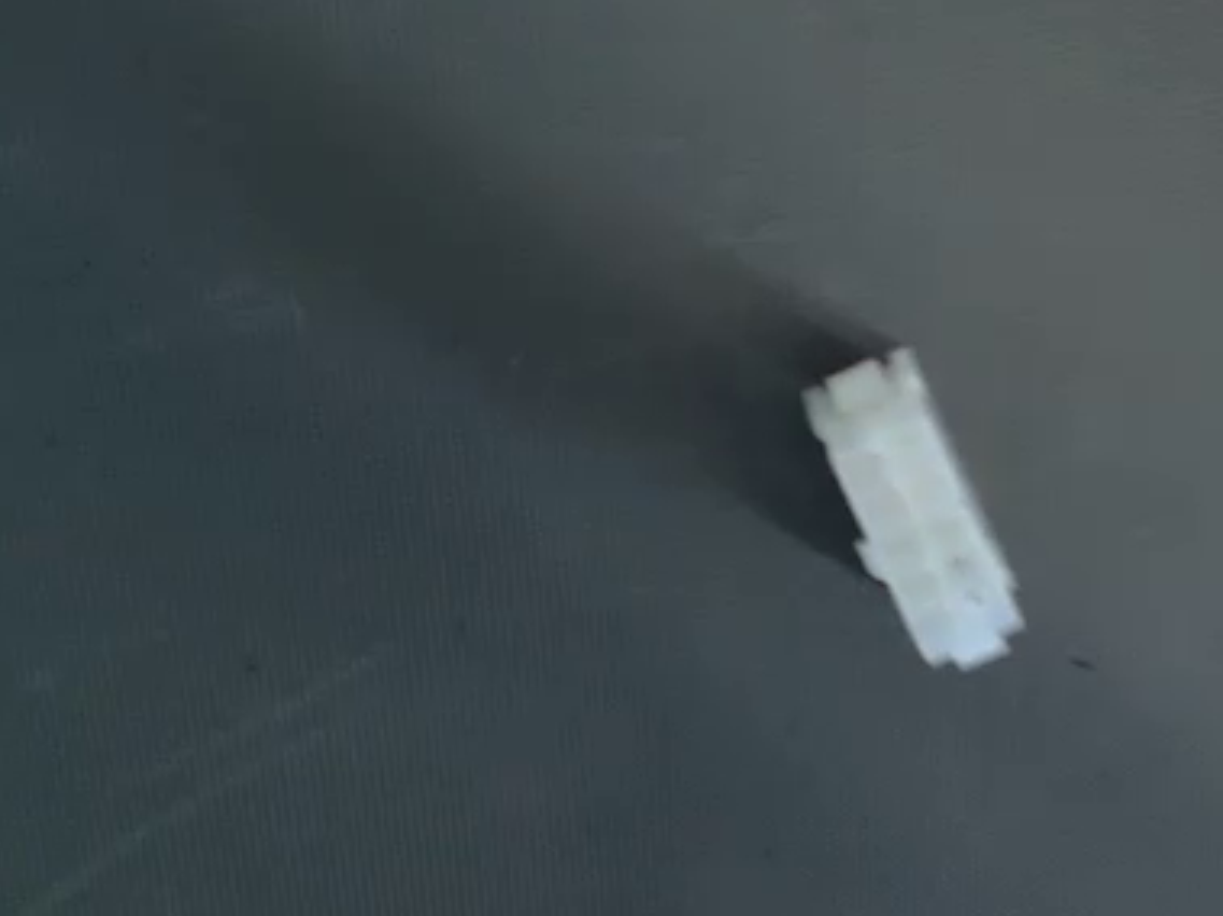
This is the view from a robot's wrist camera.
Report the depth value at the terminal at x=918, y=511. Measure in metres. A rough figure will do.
Its depth is about 0.18m.
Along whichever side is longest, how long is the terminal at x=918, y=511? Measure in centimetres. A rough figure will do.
Maybe 3cm.
